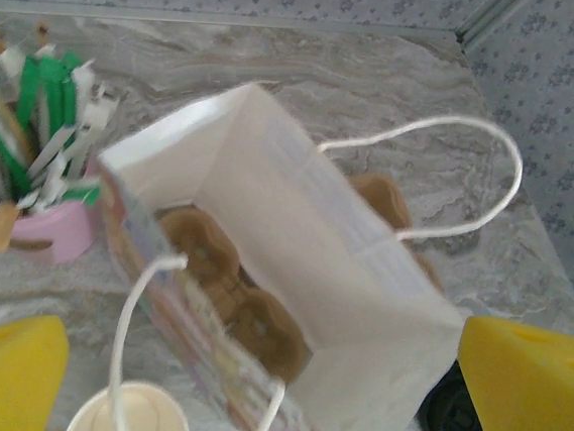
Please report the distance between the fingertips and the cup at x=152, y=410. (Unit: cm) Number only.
26.0

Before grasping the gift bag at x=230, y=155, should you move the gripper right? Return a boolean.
false

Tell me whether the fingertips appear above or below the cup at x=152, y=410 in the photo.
above

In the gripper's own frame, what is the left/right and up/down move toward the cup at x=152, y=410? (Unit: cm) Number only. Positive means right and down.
[-8.3, 21.0]

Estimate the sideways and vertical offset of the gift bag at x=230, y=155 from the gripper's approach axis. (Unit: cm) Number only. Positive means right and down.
[-2.6, 4.6]

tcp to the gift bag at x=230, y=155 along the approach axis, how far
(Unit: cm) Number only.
24.3

